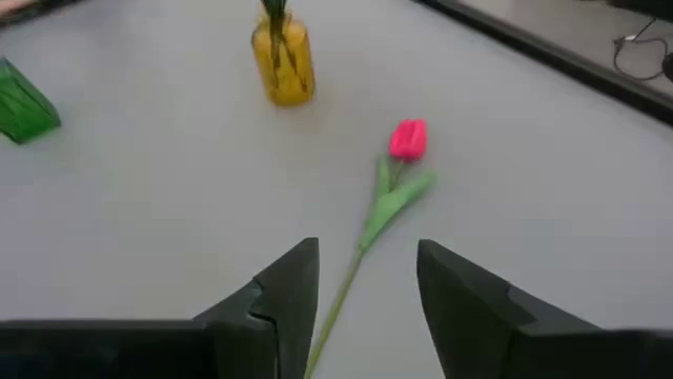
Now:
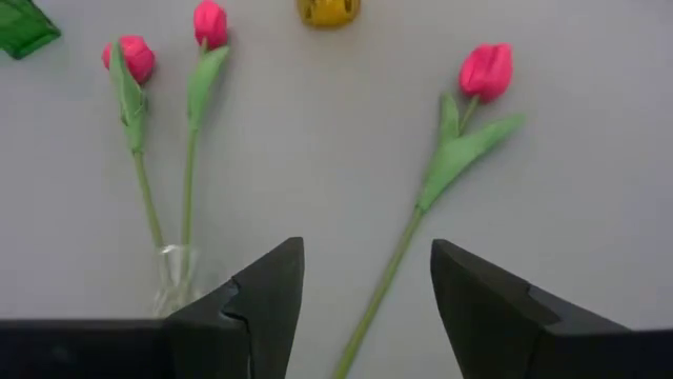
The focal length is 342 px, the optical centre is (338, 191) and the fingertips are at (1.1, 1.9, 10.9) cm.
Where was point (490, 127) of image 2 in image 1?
[412, 184]
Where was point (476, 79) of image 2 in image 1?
[401, 147]
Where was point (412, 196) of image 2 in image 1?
[355, 238]
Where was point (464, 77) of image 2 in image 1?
[392, 145]
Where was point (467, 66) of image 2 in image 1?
[394, 137]
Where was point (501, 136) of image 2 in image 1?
[420, 191]
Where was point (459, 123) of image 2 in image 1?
[389, 181]
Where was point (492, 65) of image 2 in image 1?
[411, 138]
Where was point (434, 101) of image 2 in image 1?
[371, 162]
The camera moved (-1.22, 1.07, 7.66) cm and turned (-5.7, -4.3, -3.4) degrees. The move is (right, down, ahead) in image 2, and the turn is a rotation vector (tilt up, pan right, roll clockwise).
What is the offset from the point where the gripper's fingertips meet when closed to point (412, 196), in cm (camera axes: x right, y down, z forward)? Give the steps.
Same point in image 1: (355, 238)
Lens distortion: small
With the camera's turn undone = (355, 238) rotated by (5.7, 4.3, 3.4) degrees = (379, 206)
Parallax in x = 379 - 412 = -33 px
Pixels from centre = 379 - 338 = 41 px
Depth = (focal length * move right - pixels from centre * move ahead) / parallax = (342 * (-1.22) - 41 * 7.66) / (-33) = (-417.24 - 314.06) / (-33) = -731.3 / (-33) = 22.2 cm
Right of the camera = (x - centre x) * depth / focal length = (412 - 338) * 22.2 / 342 = 4.8 cm
Down from the camera = (y - centre y) * depth / focal length = (196 - 191) * 22.2 / 342 = 0.3 cm
From the fingertips = (right, down, depth) - fingertips = (4.8, 0.3, 22.2) - (1.1, 1.9, 10.9) = (3.7, -1.6, 11.3) cm
Between the fingers? no
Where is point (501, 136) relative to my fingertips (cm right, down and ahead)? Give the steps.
Same point in image 1: (420, 191)
Lens distortion: small
With the camera's turn undone = (420, 191) rotated by (5.7, 4.3, 3.4) degrees = (449, 162)
Parallax in x = 449 - 501 = -52 px
Pixels from centre = 449 - 338 = 111 px
Depth = (focal length * move right - pixels from centre * move ahead) / parallax = (342 * (-1.22) - 111 * 7.66) / (-52) = (-417.24 - 850.26) / (-52) = -1267.5 / (-52) = 24.4 cm
Right of the camera = (x - centre x) * depth / focal length = (501 - 338) * 24.4 / 342 = 11.6 cm
Down from the camera = (y - centre y) * depth / focal length = (136 - 191) * 24.4 / 342 = -3.9 cm
From the fingertips = (right, down, depth) - fingertips = (11.6, -3.9, 24.4) - (1.1, 1.9, 10.9) = (10.5, -5.8, 13.5) cm
Between the fingers? no
